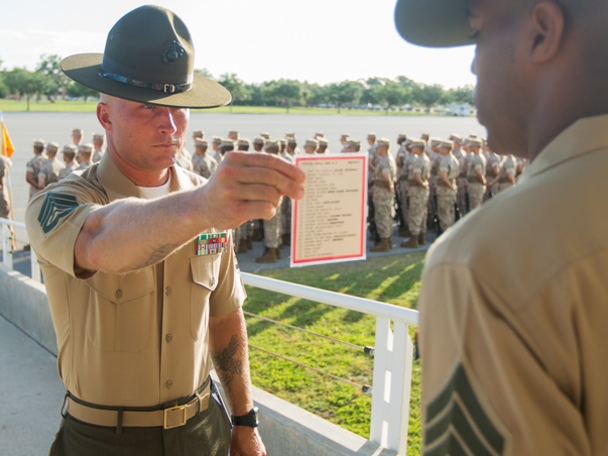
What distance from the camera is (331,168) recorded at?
8.16 feet

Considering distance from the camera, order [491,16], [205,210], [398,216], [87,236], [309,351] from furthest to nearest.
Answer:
[398,216] > [309,351] > [87,236] > [205,210] > [491,16]

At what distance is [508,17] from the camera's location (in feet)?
3.32

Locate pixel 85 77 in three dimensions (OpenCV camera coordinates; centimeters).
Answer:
(-68, -47, 225)

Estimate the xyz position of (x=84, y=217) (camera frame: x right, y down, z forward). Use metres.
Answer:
(-0.52, -0.02, 1.73)

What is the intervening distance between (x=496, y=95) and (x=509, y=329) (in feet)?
1.32

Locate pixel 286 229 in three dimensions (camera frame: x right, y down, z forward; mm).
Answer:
(-319, 31, 13487)

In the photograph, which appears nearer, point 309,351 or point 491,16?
point 491,16

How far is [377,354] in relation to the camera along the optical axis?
3258 mm

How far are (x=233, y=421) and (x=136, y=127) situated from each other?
1.10m

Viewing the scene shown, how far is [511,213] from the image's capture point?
838 millimetres

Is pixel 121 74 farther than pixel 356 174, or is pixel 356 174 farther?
pixel 356 174

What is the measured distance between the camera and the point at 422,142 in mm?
15647

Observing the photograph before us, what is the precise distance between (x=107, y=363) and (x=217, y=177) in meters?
1.00

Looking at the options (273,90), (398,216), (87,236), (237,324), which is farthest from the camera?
(273,90)

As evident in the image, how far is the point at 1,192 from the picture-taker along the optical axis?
1282cm

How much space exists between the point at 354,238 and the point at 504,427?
1.99m

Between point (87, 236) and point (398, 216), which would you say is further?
point (398, 216)

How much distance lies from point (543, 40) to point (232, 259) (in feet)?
5.51

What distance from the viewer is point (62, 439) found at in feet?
7.35

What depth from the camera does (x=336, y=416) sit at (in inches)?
204

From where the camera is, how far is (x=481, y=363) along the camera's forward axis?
809 millimetres

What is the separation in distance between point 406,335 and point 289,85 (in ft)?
248
